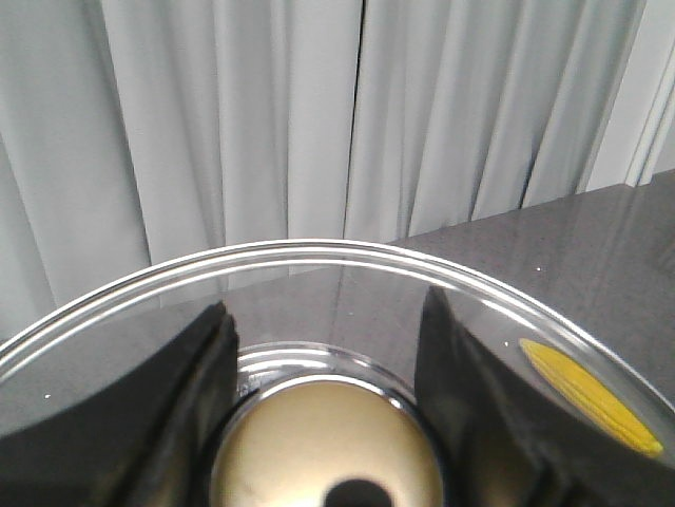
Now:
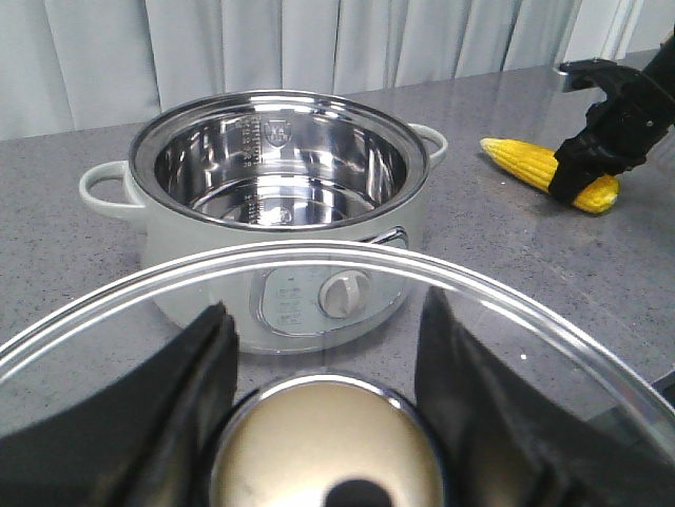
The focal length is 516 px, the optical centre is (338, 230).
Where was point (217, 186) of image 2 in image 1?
hidden
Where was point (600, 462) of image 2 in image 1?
on the gripper
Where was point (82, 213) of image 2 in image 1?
hidden
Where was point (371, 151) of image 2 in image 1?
hidden
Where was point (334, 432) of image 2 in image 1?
moved
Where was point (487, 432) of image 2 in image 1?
on the gripper
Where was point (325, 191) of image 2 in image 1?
hidden
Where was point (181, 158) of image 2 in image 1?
hidden
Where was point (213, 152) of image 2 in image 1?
hidden
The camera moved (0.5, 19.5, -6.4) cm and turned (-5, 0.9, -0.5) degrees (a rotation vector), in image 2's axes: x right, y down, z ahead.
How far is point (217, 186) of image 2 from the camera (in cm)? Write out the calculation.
Same point in image 1: hidden, so can't triangulate
Estimated depth ≈ 50.7 cm
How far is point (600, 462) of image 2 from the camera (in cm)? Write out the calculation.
Same point in image 1: it moves with the camera, so can't triangulate
Estimated depth ≈ 6.7 cm
